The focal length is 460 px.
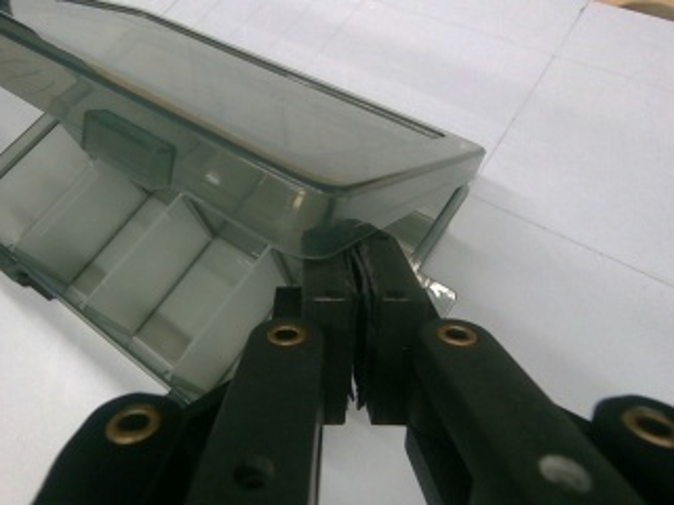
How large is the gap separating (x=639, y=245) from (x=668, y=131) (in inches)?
2.65

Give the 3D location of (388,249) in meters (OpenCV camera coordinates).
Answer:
(0.011, -0.001, 0.097)

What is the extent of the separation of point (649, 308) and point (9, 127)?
36.1 centimetres

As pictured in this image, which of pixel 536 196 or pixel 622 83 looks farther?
pixel 622 83

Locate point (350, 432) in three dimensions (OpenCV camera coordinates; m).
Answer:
(0.005, 0.072, 0.184)

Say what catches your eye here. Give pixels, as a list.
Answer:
- lid (211, 104)

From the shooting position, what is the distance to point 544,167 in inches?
9.03

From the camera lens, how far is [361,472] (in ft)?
0.58

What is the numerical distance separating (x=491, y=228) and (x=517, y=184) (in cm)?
2.8

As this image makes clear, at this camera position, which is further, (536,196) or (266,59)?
(266,59)

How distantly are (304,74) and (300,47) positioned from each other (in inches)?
0.96

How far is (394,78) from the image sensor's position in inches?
10.34

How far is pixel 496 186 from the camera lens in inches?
8.94

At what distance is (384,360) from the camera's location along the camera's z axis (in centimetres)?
8.1

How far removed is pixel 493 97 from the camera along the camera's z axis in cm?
25.0

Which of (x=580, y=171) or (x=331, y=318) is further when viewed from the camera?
(x=580, y=171)

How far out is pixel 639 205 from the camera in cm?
21.6

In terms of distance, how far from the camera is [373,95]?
0.846 ft
